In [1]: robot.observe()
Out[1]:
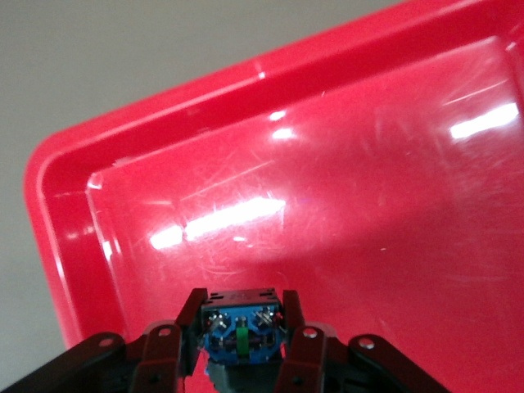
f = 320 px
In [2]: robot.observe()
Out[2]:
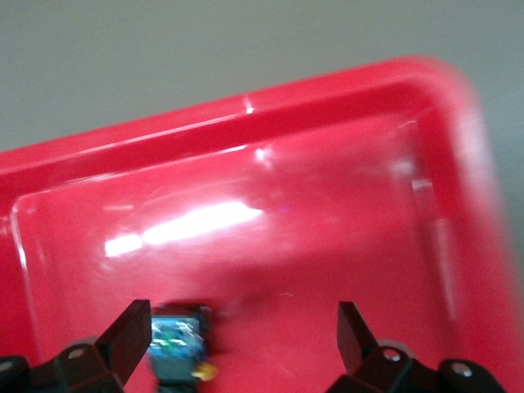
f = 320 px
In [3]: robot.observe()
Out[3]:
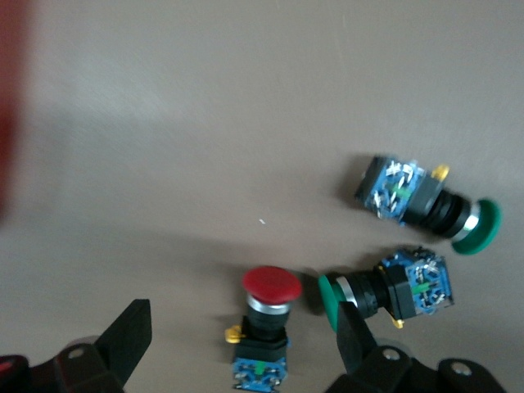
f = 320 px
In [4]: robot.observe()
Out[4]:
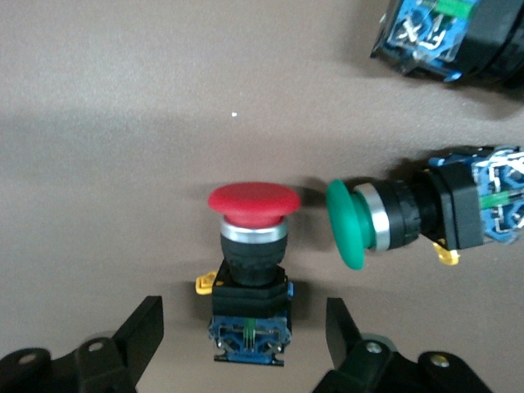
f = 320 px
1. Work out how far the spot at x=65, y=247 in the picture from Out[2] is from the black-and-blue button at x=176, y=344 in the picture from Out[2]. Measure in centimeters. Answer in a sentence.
The distance of the spot at x=65, y=247 in the picture from Out[2] from the black-and-blue button at x=176, y=344 in the picture from Out[2] is about 11.2 cm.
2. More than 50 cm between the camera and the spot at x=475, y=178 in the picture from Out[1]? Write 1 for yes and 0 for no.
0
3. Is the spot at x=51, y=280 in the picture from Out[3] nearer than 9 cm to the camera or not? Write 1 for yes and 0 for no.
0
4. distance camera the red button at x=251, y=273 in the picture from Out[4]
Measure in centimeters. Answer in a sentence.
The estimated depth of the red button at x=251, y=273 in the picture from Out[4] from the camera is 13.5 cm.
